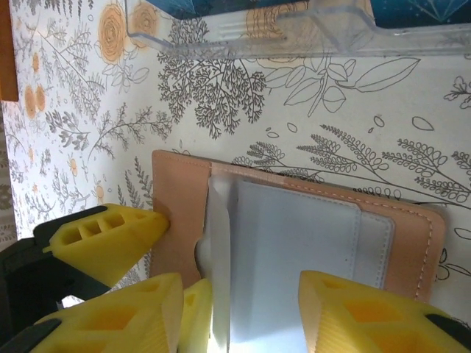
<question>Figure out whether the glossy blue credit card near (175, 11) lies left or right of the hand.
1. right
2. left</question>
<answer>2</answer>
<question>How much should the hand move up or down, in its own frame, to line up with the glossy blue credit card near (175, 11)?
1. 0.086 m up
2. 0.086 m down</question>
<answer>1</answer>
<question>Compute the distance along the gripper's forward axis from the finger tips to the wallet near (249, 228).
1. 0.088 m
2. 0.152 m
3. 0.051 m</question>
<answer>3</answer>
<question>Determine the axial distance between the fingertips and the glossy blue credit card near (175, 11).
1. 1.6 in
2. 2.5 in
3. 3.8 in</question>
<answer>3</answer>
